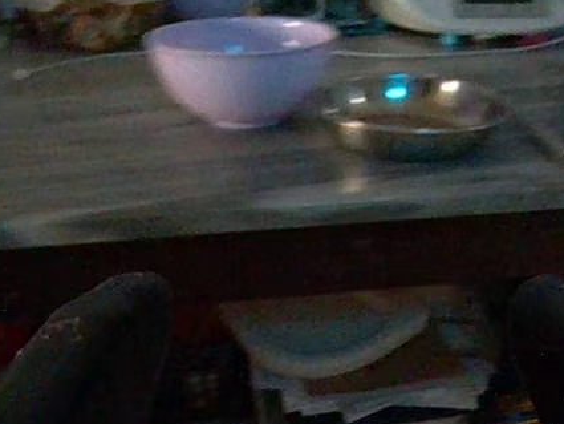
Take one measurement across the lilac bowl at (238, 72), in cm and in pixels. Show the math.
Real span: about 12.6 cm
Endpoints: (154, 72), (325, 72)
Apparent span = 325 - 154 = 171 px
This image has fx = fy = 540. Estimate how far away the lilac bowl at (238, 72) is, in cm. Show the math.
Depth = focal length * real span / apparent span = 540 * 12.6 / 171 = 39.8 cm
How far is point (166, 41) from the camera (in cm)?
41.3
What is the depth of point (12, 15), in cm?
62.7
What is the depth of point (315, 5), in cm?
71.3
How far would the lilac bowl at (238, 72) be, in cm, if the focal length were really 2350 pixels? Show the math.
Depth = focal length * real span / apparent span = 2350 * 12.6 / 171 = 173.2 cm
